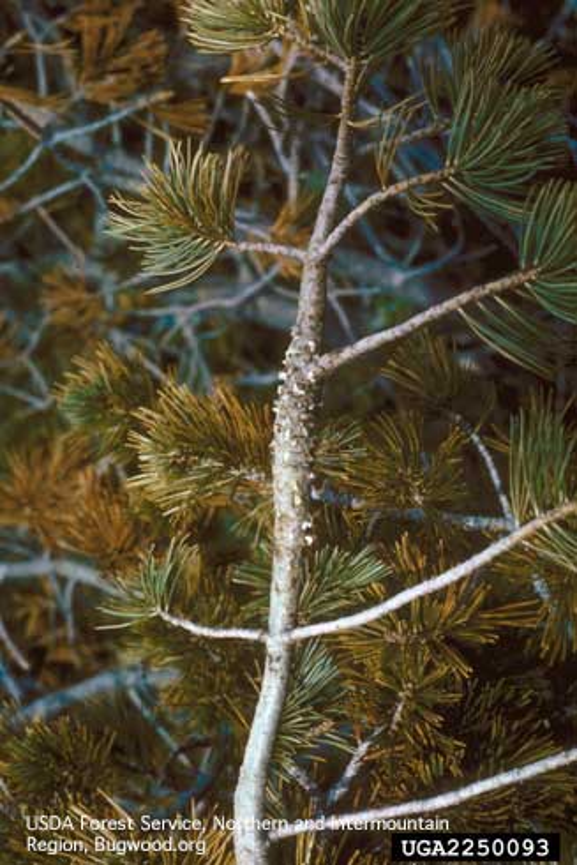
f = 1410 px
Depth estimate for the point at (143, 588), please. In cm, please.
87.5
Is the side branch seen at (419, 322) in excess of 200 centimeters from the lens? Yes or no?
no
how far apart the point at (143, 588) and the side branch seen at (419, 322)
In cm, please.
26.1
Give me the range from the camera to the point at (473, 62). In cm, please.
77.1
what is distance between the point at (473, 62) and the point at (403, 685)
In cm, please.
36.0
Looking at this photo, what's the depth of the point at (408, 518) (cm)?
89.2
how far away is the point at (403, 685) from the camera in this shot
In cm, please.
83.9
